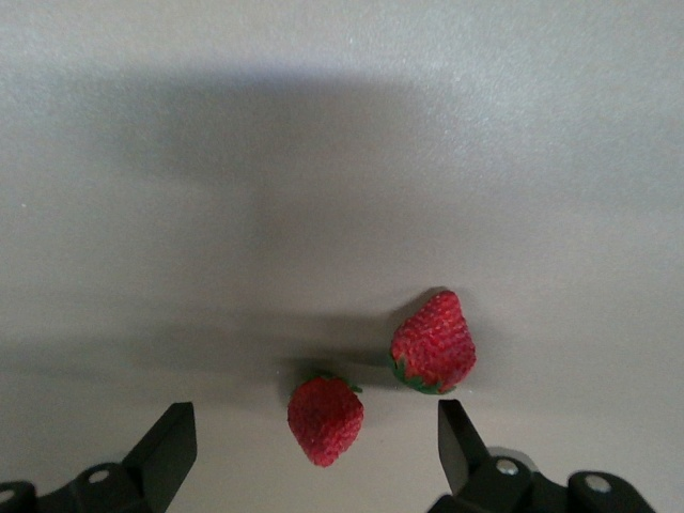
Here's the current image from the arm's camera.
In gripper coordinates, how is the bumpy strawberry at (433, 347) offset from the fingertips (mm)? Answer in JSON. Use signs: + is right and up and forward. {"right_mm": 42, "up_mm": 30, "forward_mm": -15}
